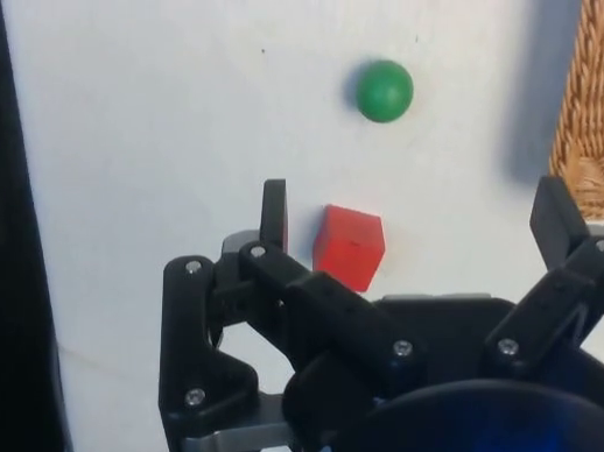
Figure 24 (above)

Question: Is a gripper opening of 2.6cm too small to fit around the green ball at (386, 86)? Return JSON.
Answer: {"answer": true}

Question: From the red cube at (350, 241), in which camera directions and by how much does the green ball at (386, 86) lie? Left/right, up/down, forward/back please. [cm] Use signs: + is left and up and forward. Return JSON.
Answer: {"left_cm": -2.3, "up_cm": 10.6, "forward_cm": -6.9}

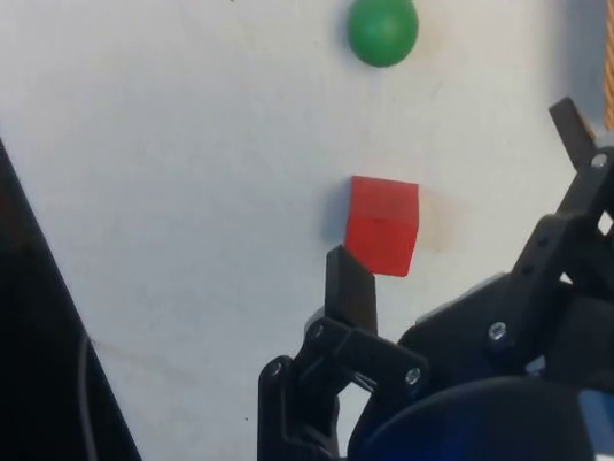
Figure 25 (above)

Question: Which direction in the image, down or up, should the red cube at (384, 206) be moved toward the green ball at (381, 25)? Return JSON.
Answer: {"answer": "up"}

